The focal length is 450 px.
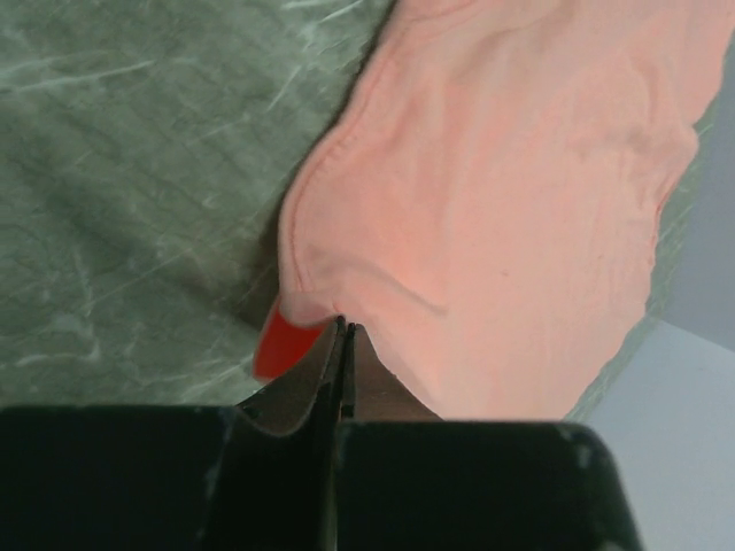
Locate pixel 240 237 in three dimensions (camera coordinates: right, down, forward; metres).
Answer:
(-0.050, -0.017, 0.180)

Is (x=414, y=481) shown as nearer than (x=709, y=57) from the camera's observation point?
Yes

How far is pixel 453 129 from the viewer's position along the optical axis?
0.761ft

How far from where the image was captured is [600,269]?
19.23 inches

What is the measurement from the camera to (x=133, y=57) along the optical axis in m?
0.130

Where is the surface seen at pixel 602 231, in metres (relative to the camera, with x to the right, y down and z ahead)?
(0.235, -0.047, 0.444)

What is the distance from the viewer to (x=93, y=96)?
0.420 ft

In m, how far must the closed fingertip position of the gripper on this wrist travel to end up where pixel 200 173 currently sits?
0.076

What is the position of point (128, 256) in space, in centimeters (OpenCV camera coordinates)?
(-8.2, -0.8, 15.4)

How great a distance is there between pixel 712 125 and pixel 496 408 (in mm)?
445

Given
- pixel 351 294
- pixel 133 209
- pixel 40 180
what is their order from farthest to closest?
pixel 351 294
pixel 133 209
pixel 40 180

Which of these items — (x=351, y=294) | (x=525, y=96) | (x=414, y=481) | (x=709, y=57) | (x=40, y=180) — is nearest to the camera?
(x=414, y=481)

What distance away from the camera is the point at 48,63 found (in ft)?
0.388

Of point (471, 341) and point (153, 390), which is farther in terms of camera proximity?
point (471, 341)

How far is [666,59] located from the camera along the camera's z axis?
0.359 m

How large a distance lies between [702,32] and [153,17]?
0.469m

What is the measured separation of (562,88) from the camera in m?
0.285

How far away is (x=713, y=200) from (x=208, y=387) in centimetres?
73.1

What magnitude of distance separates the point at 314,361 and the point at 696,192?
2.427 ft

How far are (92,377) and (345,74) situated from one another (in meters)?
0.151

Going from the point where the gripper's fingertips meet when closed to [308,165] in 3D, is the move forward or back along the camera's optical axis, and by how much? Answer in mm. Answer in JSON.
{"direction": "forward", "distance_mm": 36}

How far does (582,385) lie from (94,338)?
664mm

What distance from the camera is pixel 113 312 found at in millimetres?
159

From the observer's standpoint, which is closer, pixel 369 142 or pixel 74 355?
pixel 74 355

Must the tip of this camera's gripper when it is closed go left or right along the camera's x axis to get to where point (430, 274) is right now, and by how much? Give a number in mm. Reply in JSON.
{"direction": "right", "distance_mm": 45}

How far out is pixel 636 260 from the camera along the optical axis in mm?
565

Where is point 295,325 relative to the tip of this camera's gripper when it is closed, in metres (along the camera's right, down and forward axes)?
(-0.023, 0.002, 0.038)
